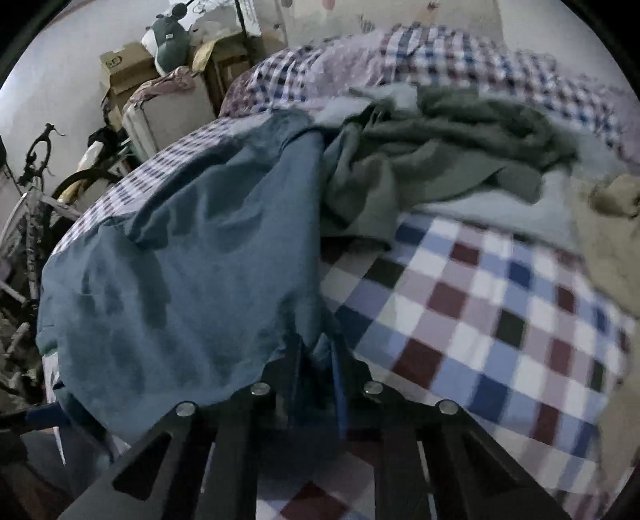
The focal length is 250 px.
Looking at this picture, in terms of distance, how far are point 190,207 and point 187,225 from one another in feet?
0.066

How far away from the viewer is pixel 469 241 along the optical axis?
0.168 m

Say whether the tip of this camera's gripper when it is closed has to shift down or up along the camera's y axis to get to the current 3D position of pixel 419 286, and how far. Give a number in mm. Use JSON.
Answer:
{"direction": "up", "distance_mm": 31}

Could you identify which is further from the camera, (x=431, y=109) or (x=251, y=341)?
(x=431, y=109)

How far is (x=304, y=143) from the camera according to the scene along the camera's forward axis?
0.688 ft

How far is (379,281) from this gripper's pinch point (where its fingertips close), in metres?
0.063

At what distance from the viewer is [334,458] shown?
92mm

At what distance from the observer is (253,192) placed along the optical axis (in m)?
0.219

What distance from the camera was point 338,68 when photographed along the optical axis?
461mm

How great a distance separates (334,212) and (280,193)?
4.6 cm

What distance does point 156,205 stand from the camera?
0.219m

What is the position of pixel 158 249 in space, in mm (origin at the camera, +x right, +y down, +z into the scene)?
(-153, -28, 203)

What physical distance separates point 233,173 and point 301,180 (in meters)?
0.098

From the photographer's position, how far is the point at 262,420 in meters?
0.065

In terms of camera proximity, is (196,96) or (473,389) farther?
(196,96)

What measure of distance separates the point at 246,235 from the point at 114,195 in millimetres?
560

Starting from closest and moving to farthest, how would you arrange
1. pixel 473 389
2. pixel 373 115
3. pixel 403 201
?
pixel 473 389 → pixel 403 201 → pixel 373 115

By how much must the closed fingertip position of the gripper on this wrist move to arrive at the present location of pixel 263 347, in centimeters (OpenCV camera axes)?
(-3.0, 0.2, 0.1)

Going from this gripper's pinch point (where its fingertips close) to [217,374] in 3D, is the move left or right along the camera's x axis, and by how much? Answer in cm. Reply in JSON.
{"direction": "left", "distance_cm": 5.7}

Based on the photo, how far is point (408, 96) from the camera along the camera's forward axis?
0.379m

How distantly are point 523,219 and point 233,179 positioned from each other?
284mm

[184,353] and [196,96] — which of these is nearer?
[184,353]

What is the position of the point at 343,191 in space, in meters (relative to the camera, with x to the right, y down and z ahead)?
(0.021, -0.066, 0.180)

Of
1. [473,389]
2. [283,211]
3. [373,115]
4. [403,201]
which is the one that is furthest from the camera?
[373,115]

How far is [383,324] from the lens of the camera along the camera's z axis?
0.460 ft

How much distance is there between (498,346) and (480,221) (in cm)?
11.5

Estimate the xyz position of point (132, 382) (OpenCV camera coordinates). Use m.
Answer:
(-0.121, 0.069, 0.118)
